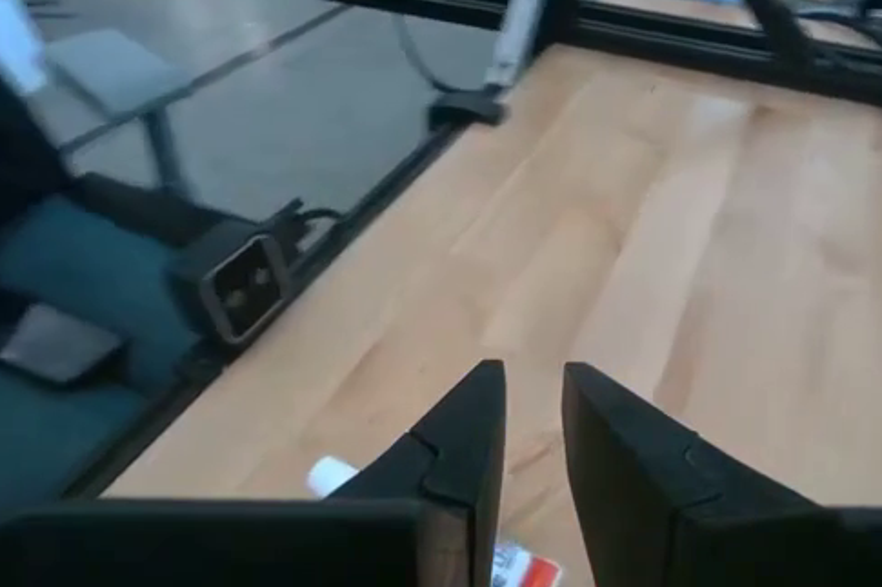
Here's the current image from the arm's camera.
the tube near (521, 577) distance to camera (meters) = 0.211
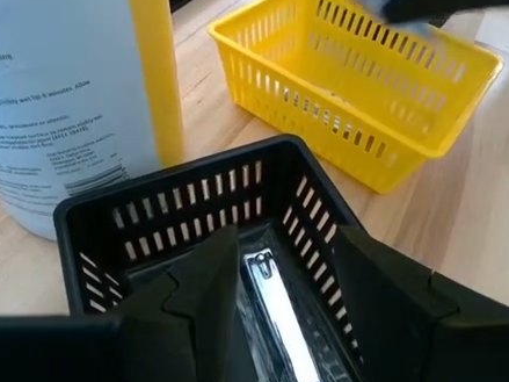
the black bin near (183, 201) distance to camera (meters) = 0.175
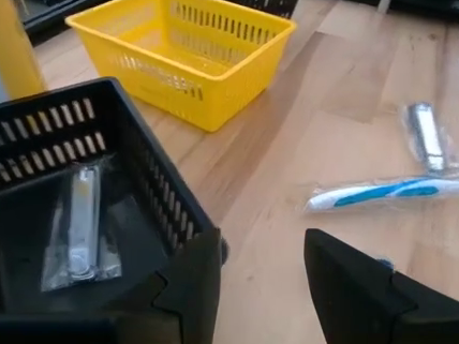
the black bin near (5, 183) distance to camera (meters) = 0.219
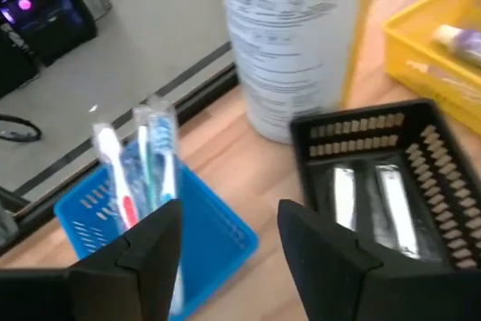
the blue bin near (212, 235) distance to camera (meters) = 0.261
